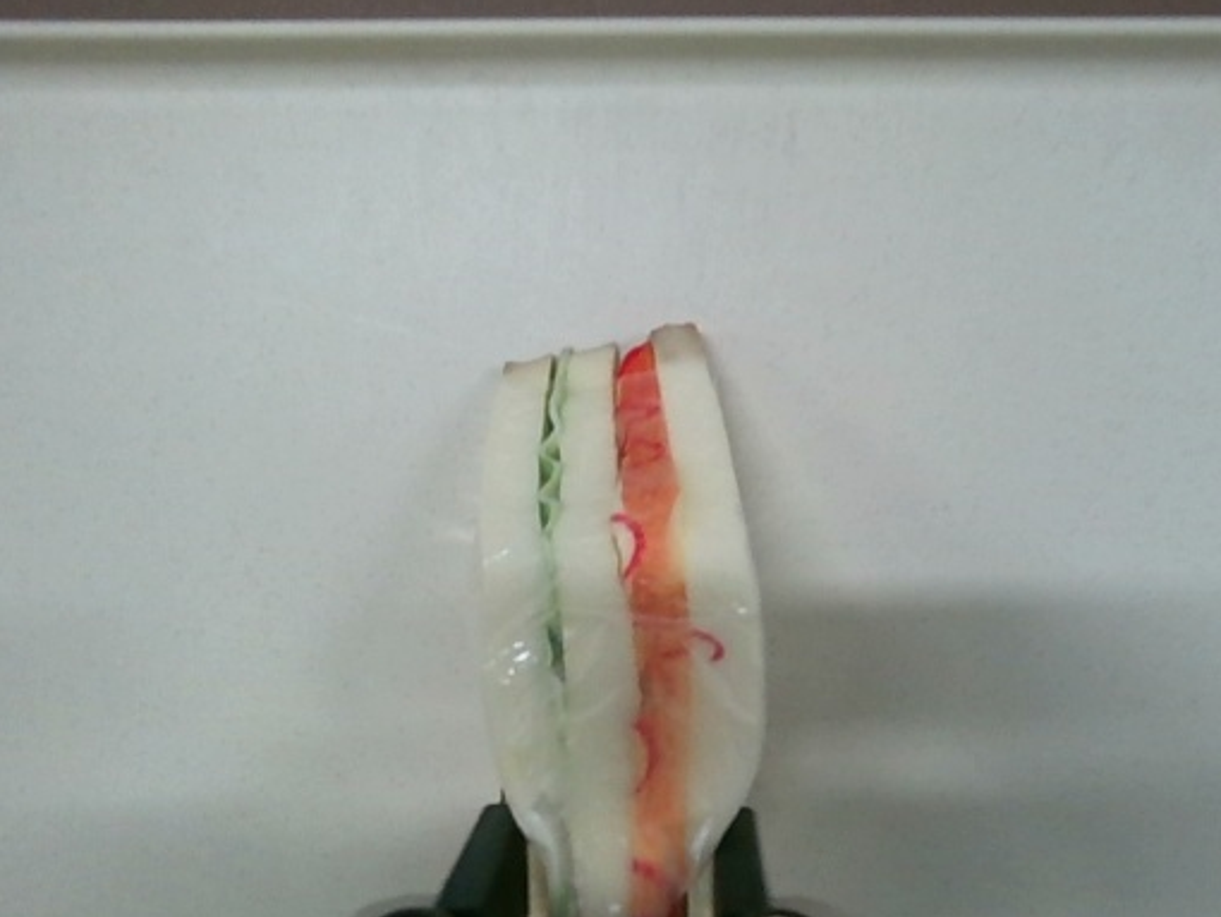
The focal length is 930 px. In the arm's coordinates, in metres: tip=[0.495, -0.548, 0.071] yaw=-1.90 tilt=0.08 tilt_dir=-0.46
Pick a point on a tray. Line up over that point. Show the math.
Tray: at (1071, 305)
Spot straight below the gripper: (622, 853)
Gap right in the image ≈ 0.103 m
Gap up in the image ≈ 0.105 m
Image right, in the arm's axes = (cos(yaw), sin(yaw)) = (cos(-1.90), sin(-1.90)) = (-0.323, -0.946)
Image up, in the arm's axes = (-sin(yaw), cos(yaw)) = (0.946, -0.323)
Move = gap right × image right + gap up × image up = 0.103 × (-0.323, -0.946) + 0.105 × (0.946, -0.323) = (0.066, -0.131) m
Goal = tip + move = (0.495, -0.548) + (0.066, -0.131) = (0.561, -0.679) m
Length of the move = √(0.066² + (-0.131)²) = 0.147 m
Lined up already (within 0.02 m)? 0.147 ≥ 0.02, so no
